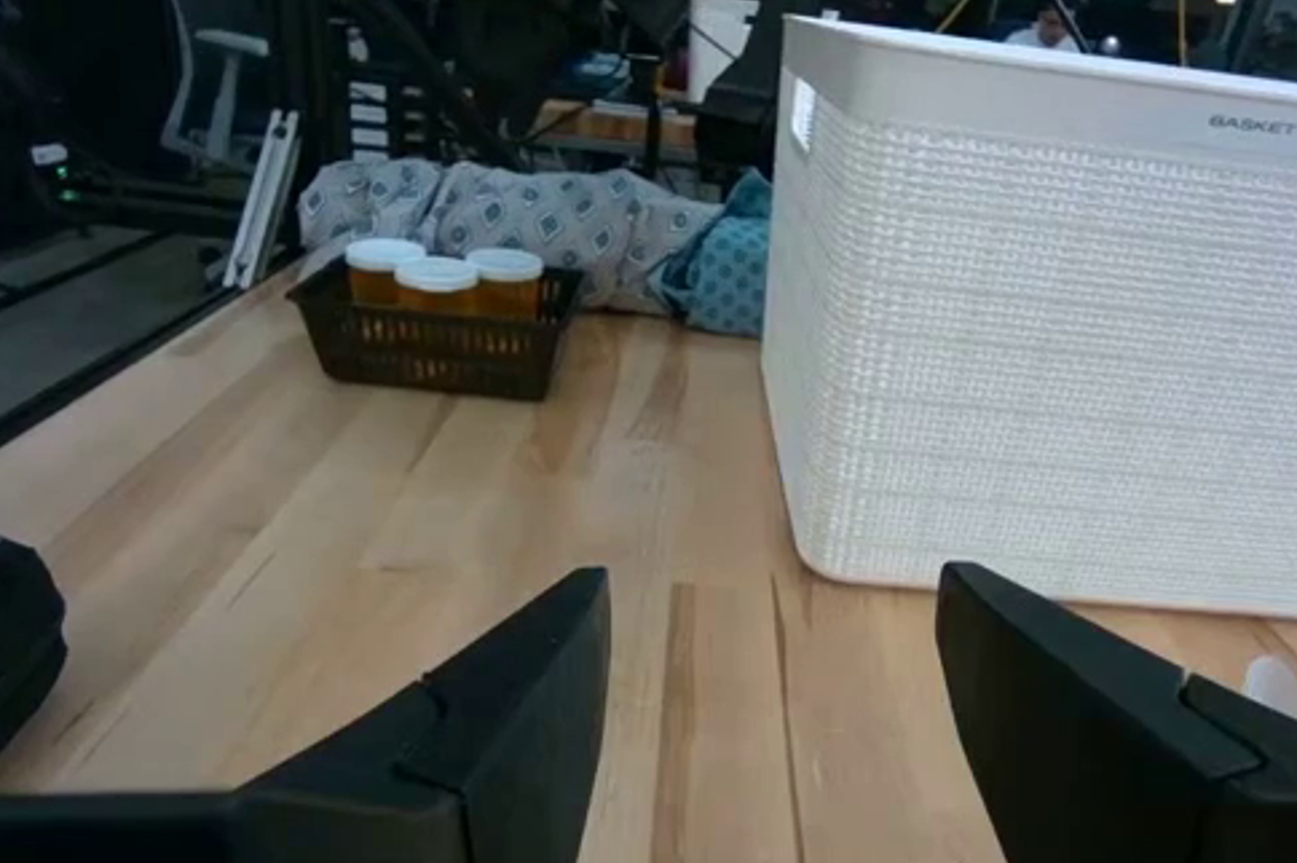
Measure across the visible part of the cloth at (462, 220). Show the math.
Real span ≈ 26.6 cm
Edges: (301, 202), (685, 247)
Span in pixels = sqrt((685 - 301)^2 + (247 - 202)^2) = 387 px
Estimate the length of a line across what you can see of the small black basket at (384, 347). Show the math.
Real span ≈ 14.1 cm
Edges: (302, 310), (561, 336)
Span in pixels = sqrt((561 - 302)^2 + (336 - 310)^2) = 260 px
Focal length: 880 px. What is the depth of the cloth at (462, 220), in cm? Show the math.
Depth = focal length * real span / span in pixels = 880 * 26.6 / 387 = 60.5 cm
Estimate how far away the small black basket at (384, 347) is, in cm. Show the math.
Depth = focal length * real span / span in pixels = 880 * 14.1 / 260 = 47.7 cm
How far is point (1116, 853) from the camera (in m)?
0.070
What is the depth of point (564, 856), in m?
0.084
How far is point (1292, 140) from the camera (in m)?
0.284
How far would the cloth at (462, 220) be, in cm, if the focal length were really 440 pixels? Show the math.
Depth = focal length * real span / span in pixels = 440 * 26.6 / 387 = 30.2 cm
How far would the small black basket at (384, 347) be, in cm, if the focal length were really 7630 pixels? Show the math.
Depth = focal length * real span / span in pixels = 7630 * 14.1 / 260 = 413.8 cm
